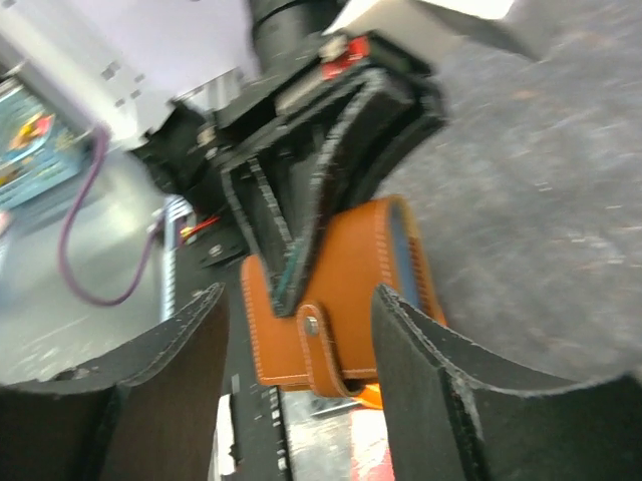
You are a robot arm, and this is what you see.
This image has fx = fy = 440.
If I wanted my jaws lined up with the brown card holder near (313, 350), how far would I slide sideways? 0.6cm right
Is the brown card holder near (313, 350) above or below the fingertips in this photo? below
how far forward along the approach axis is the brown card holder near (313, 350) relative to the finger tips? 0.6cm
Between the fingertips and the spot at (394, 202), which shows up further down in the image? the fingertips
